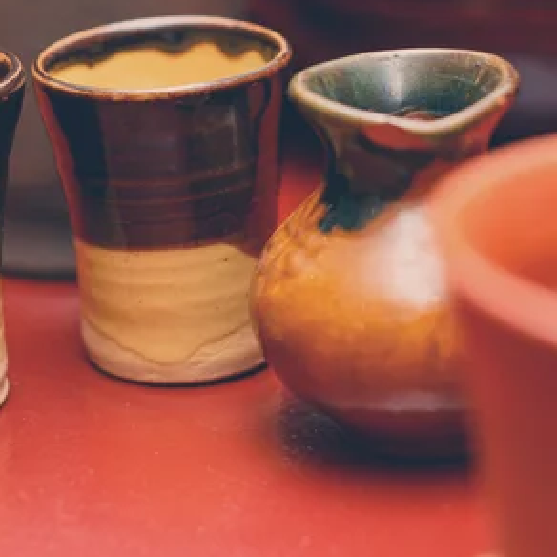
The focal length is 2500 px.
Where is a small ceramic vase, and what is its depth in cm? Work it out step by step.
Location: (378, 245)
Edges: (355, 432), (409, 50)
Size in pixels = √((409 − 355)² + (432 − 50)²) = 386 px
True size ≈ 7.6 cm
Depth = focal length × true size ÷ size in pixels = 2500 × 7.6 ÷ 386 = 49.2 cm
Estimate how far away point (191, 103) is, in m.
0.515
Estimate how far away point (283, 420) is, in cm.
51.9
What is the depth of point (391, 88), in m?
0.517
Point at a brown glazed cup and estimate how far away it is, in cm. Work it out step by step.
Location: (166, 187)
Edges: (163, 20), (174, 382)
Size in pixels = √((174 − 163)² + (382 − 20)²) = 362 px
True size ≈ 7.7 cm
Depth = focal length × true size ÷ size in pixels = 2500 × 7.7 ÷ 362 = 53.2 cm
